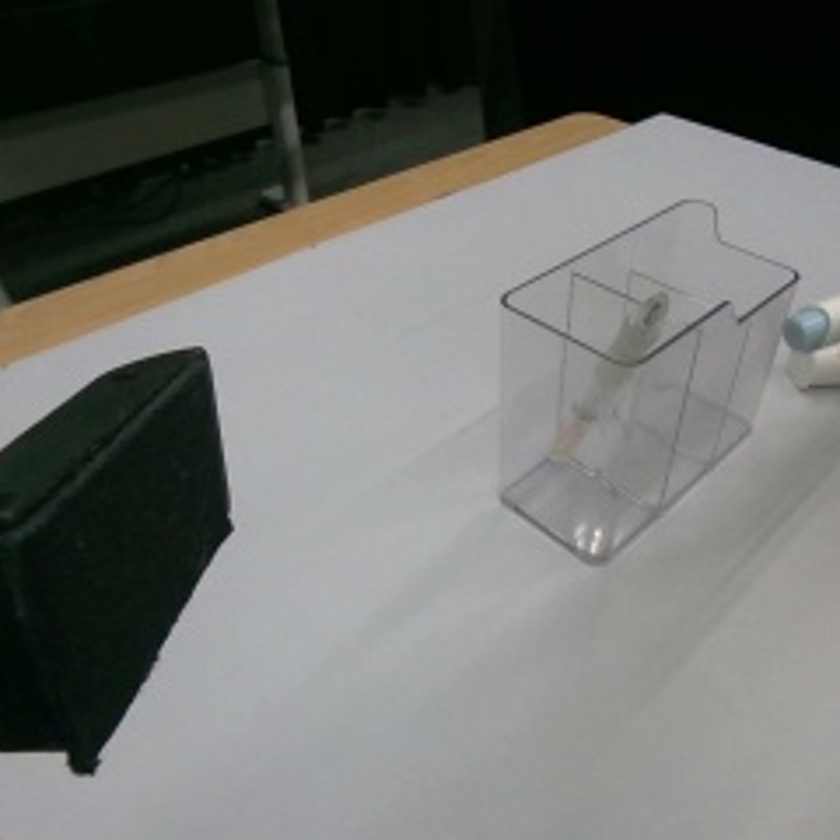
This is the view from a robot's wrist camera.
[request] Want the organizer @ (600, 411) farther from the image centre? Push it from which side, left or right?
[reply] left
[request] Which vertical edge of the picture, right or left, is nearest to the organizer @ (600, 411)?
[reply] right
